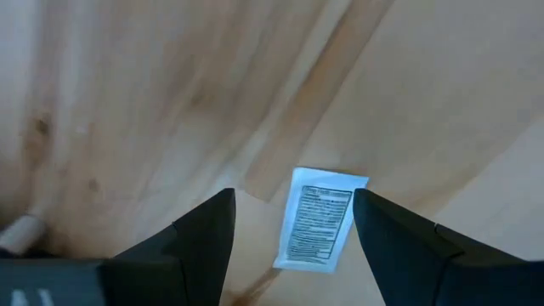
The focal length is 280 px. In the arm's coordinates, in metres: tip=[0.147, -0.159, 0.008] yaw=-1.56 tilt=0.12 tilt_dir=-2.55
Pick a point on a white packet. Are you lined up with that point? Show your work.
White packet: pixel (318, 220)
Where the gripper would land: (294, 184)
Error right in the image ≈ 0.013 m
Error up in the image ≈ -0.021 m
Image right, in the arm's axes = (cos(yaw), sin(yaw)) = (cos(-1.56), sin(-1.56)) = (0.011, -1.000)
Image up, in the arm's axes = (-sin(yaw), cos(yaw)) = (1.000, 0.011)
Move = error right · image right + error up · image up = 0.013 · (0.011, -1.000) + (-0.021) · (1.000, 0.011) = (-0.021, -0.013) m
New position = tip + move = (0.147, -0.159) + (-0.021, -0.013) = (0.126, -0.172) m
Distance to move = √((-0.021)² + (-0.013)²) = 0.025 m
Lined up (within 0.02 m)? 0.025 ≥ 0.02, so no
